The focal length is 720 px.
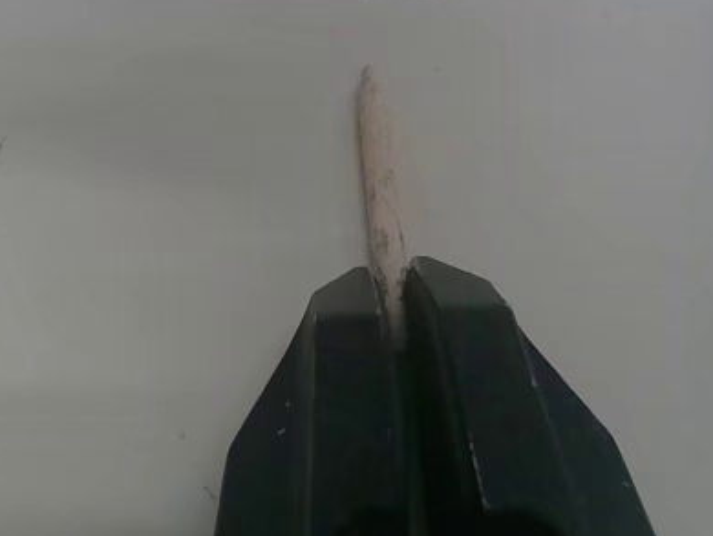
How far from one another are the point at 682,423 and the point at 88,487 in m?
0.076

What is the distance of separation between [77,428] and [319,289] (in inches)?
1.36

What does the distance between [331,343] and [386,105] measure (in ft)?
0.187

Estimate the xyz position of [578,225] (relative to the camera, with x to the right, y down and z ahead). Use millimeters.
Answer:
(34, -7, 112)

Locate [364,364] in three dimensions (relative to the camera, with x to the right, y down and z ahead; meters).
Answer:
(0.001, 0.010, 0.074)

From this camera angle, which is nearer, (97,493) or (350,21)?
(97,493)

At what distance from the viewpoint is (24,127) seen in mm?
114

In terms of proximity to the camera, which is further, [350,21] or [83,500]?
[350,21]

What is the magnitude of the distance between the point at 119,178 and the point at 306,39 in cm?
4.3

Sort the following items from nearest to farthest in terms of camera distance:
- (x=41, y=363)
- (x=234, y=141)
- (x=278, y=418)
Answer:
(x=278, y=418), (x=41, y=363), (x=234, y=141)

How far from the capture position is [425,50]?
130 mm

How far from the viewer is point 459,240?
108 millimetres

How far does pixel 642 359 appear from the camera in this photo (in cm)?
10.1

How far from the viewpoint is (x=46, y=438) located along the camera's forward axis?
0.089m

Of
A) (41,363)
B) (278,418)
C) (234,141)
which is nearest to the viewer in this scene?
(278,418)

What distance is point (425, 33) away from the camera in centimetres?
13.2

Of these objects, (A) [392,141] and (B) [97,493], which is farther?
(A) [392,141]

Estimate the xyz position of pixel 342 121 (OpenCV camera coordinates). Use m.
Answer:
(-0.002, -0.024, 0.119)

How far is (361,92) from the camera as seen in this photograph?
4.80 inches

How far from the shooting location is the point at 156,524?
8.5 centimetres

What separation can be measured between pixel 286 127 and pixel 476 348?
58mm

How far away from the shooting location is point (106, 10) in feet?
0.427

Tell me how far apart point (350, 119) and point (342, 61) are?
0.014 meters
